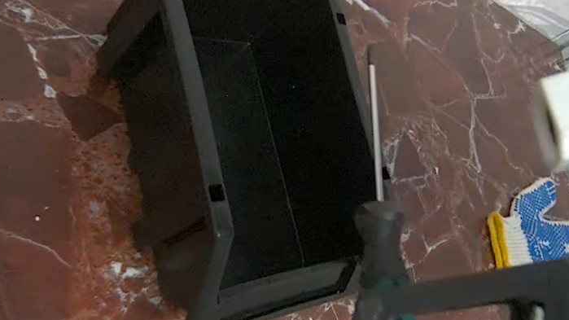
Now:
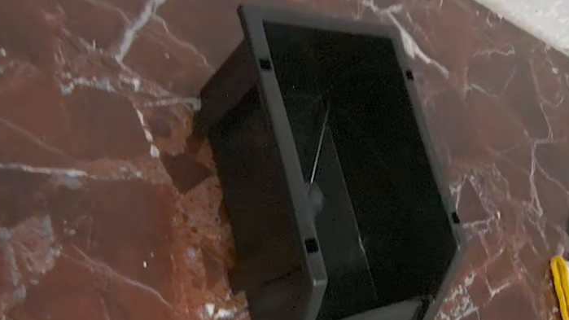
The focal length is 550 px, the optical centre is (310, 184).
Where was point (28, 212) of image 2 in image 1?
out of view
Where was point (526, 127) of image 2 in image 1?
[466, 82]
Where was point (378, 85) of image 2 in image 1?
[306, 30]
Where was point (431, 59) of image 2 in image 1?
[369, 7]
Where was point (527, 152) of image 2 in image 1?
[467, 108]
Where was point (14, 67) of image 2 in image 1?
out of view
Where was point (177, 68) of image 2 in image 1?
out of view
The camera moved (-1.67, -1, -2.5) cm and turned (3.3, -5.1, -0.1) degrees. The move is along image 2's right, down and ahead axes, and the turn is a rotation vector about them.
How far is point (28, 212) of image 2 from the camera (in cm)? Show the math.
Same point in image 1: out of view, so can't triangulate
Estimated depth: about 26.3 cm
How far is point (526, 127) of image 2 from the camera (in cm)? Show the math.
Same point in image 1: (466, 82)
Lens distortion: small, but non-square pixels can throw off triangulation
Estimated depth: about 57.7 cm
